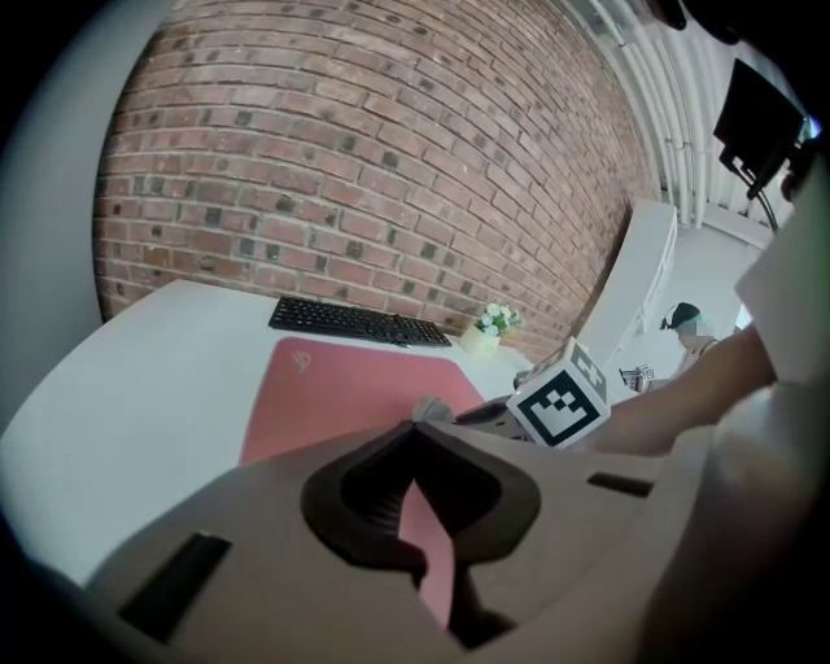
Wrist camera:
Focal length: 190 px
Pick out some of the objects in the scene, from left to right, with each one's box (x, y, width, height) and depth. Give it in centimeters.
pink desk mat: [240, 337, 242, 127], 24.8 cm
black keyboard: [268, 296, 183, 50], 36.9 cm
potted white flower: [459, 303, 64, 54], 56.8 cm

